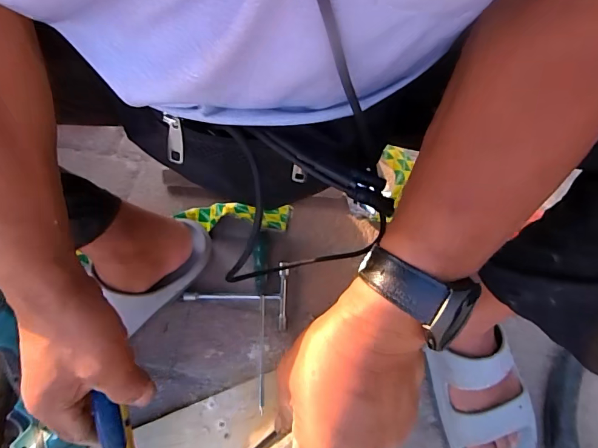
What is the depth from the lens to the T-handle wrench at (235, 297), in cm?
57.3
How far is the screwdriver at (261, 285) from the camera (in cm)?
55.0
